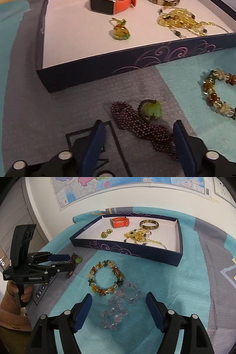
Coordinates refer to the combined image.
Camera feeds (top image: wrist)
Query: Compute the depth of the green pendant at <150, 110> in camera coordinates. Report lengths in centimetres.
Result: 13.1 centimetres
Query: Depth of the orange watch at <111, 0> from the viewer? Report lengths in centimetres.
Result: 20.3 centimetres
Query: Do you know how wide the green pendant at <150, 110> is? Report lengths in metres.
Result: 0.020 metres
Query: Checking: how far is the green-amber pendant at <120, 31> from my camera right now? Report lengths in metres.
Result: 0.187 metres
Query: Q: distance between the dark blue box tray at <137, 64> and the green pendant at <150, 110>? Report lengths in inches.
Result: 2.0 inches
